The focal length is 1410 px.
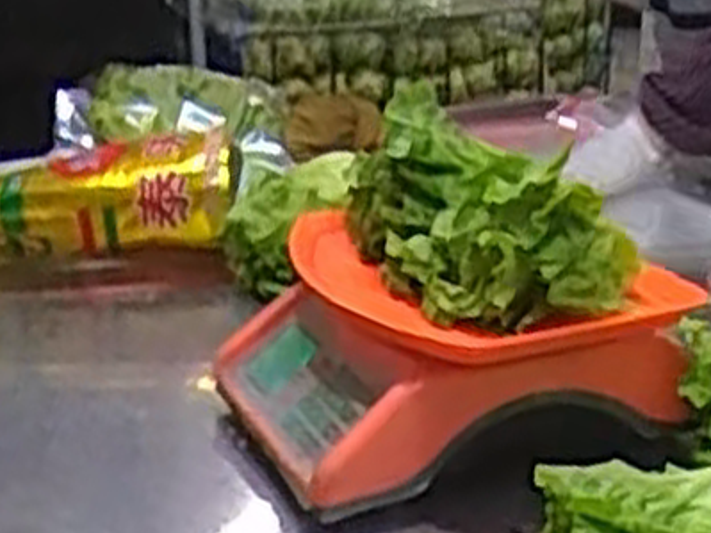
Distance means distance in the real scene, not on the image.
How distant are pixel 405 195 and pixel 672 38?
760mm

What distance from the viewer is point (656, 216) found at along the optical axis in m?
1.614

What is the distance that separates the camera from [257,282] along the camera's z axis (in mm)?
1328

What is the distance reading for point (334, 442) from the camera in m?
0.921

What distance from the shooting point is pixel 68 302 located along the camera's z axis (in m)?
1.357

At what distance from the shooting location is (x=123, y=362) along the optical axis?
1.274 metres

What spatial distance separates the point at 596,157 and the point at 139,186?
1.936 feet

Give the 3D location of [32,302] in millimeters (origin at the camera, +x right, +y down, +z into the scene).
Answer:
(-303, 33, 1366)

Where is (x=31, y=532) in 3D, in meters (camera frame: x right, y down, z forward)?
(-0.208, 0.171, 0.939)

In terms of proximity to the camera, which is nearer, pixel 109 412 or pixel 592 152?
pixel 109 412

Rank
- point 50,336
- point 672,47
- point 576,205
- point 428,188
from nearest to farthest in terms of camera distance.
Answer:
1. point 576,205
2. point 428,188
3. point 50,336
4. point 672,47

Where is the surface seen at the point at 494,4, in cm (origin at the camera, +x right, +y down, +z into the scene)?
(25.0, -47.4, 252.8)

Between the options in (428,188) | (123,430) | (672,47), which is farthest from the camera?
(672,47)

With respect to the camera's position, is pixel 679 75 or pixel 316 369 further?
pixel 679 75

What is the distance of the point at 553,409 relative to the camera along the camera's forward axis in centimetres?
95.3

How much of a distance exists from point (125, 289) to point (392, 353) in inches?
18.90

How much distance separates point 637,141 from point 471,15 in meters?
1.068

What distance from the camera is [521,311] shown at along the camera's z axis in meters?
0.919

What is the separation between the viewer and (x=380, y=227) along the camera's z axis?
101.4cm

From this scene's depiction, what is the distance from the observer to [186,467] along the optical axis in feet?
3.379

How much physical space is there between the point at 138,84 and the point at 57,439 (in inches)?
26.73

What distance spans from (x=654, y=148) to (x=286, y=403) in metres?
0.726

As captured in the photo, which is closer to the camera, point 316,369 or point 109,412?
point 316,369
